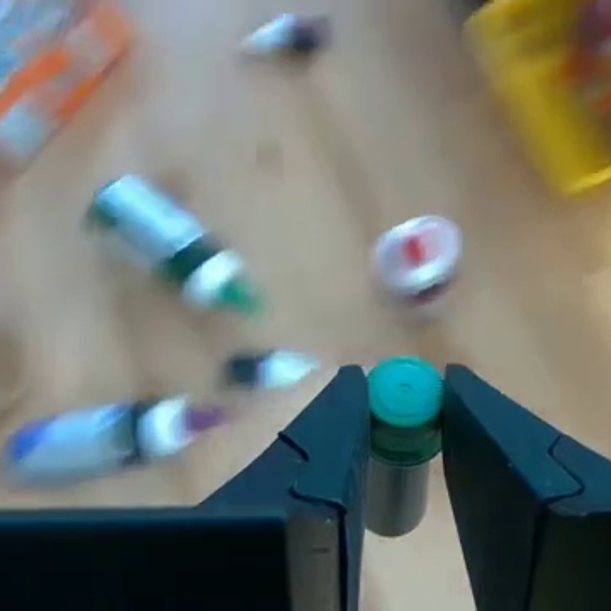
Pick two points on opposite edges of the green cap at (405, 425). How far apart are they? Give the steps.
Actual span ≈ 2.1 cm
Edge pixels: (405, 357), (405, 464)
Span in pixels = 464 - 357 = 107 px
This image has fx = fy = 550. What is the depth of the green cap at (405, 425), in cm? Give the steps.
Distance = focal length * actual span / span in pixels = 550 * 2.1 / 107 = 10.8 cm
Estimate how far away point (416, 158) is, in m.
0.337
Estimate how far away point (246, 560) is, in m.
0.035
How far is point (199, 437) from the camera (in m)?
0.321
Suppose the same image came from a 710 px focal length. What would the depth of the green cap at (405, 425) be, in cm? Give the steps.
Distance = focal length * actual span / span in pixels = 710 * 2.1 / 107 = 13.9 cm
